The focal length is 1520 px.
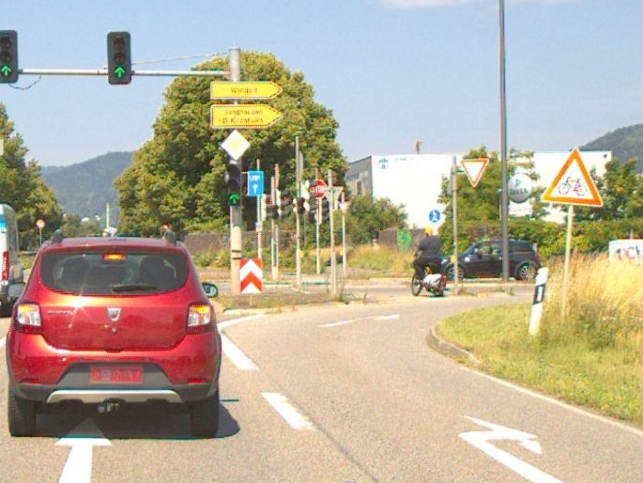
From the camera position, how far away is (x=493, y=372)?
60.6ft

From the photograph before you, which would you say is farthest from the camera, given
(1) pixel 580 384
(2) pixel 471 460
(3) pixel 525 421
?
(1) pixel 580 384

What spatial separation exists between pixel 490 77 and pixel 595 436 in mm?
31350

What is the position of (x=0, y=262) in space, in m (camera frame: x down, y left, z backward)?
(0.40, 6.53, -30.41)

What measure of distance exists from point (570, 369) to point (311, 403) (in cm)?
429

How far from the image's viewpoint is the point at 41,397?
11598 millimetres

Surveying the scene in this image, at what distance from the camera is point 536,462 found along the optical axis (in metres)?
10.9

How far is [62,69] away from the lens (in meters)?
41.8

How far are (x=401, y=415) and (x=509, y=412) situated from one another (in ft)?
3.47

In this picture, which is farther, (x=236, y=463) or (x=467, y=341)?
(x=467, y=341)

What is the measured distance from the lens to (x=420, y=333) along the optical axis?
2635cm

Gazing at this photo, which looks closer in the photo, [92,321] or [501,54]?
[92,321]

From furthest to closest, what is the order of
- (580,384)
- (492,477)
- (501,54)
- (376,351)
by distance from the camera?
(501,54) > (376,351) > (580,384) > (492,477)

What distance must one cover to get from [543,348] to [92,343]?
9.64 metres

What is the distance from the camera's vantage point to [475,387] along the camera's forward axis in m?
16.6

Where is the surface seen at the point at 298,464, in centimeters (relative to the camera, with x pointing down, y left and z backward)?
(146, 16, -1049)

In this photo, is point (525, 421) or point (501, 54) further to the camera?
point (501, 54)

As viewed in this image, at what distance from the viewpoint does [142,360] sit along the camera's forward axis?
11.6m

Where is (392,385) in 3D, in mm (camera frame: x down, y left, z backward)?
(1488, -766, -16642)

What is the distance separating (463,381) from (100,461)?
7.24 meters

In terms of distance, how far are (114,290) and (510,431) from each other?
11.4 feet

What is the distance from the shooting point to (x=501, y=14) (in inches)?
2067

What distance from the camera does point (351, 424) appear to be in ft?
42.9
